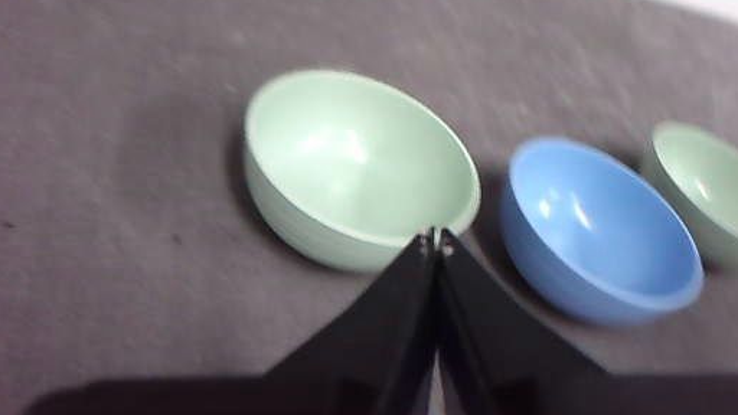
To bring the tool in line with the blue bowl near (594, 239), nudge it right.
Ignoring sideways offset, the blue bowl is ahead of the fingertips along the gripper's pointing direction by 29.2 centimeters.
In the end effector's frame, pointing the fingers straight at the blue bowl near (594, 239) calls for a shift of 11.4 centimeters to the right and 17.2 centimeters down.
